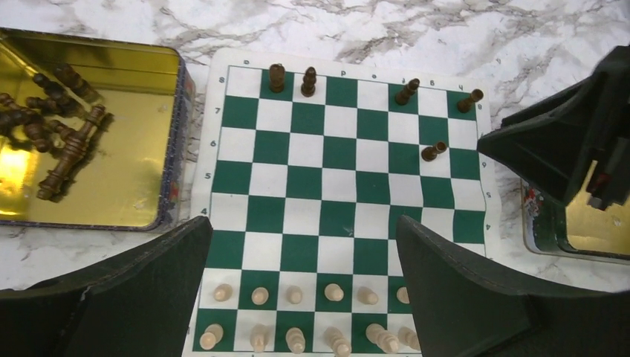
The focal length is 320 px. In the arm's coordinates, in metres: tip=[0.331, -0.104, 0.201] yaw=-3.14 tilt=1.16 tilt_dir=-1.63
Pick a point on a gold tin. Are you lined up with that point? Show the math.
Gold tin: pixel (121, 191)
Where the gripper would land if lowered vertically: (284, 251)
Error right in the picture ≈ -0.161 m
Error up in the picture ≈ 0.056 m
Picture right, in the arm's axes = (cos(yaw), sin(yaw)) = (cos(-3.14), sin(-3.14)) = (-1.000, -0.002)
Picture up, in the arm's axes = (-sin(yaw), cos(yaw)) = (0.002, -1.000)
Move = error right · picture right + error up · picture up = -0.161 · (-1.000, -0.002) + 0.056 · (0.002, -1.000) = (0.161, -0.056) m
Target = tip + move = (0.331, -0.104) + (0.161, -0.056) = (0.492, -0.160) m
Distance to move = √(0.161² + (-0.056)²) = 0.170 m
Lined up (within 0.02 m)? 0.170 ≥ 0.02, so no
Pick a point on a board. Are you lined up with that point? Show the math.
Board: pixel (313, 172)
Where the gripper would land if lowered vertically: (284, 251)
Error right in the picture ≈ 0.029 m
Error up in the picture ≈ 0.082 m
Picture right, in the arm's axes = (cos(yaw), sin(yaw)) = (cos(-3.14), sin(-3.14)) = (-1.000, -0.002)
Picture up, in the arm's axes = (-sin(yaw), cos(yaw)) = (0.002, -1.000)
Move = error right · picture right + error up · picture up = 0.029 · (-1.000, -0.002) + 0.082 · (0.002, -1.000) = (-0.029, -0.082) m
Target = tip + move = (0.331, -0.104) + (-0.029, -0.082) = (0.302, -0.186) m
Distance to move = √((-0.029)² + (-0.082)²) = 0.087 m
Lined up (within 0.02 m)? 0.087 ≥ 0.02, so no
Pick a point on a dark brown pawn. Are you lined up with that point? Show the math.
Dark brown pawn: pixel (410, 88)
Where the gripper would land if lowered vertically: (284, 251)
Error right in the picture ≈ 0.129 m
Error up in the picture ≈ 0.169 m
Picture right, in the arm's axes = (cos(yaw), sin(yaw)) = (cos(-3.14), sin(-3.14)) = (-1.000, -0.002)
Picture up, in the arm's axes = (-sin(yaw), cos(yaw)) = (0.002, -1.000)
Move = error right · picture right + error up · picture up = 0.129 · (-1.000, -0.002) + 0.169 · (0.002, -1.000) = (-0.129, -0.169) m
Target = tip + move = (0.331, -0.104) + (-0.129, -0.169) = (0.202, -0.273) m
Distance to move = √((-0.129)² + (-0.169)²) = 0.213 m
Lined up (within 0.02 m)? 0.213 ≥ 0.02, so no
